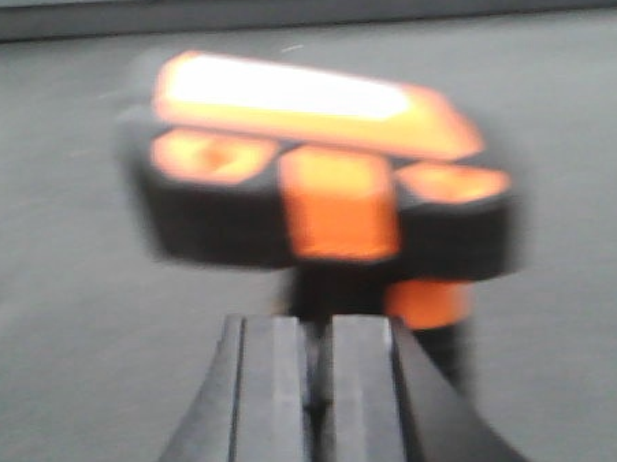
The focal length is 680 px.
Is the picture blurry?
Yes, the object in the middle is clearly out of focus or smeared.
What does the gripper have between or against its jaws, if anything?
It looks to be right at the narrow part of an upright object, but the blur makes it unclear whether it's actually touching it.
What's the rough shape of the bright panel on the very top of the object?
Long strip with angled ends
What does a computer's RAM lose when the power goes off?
Its stored data
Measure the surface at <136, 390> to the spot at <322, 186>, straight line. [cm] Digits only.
21.6
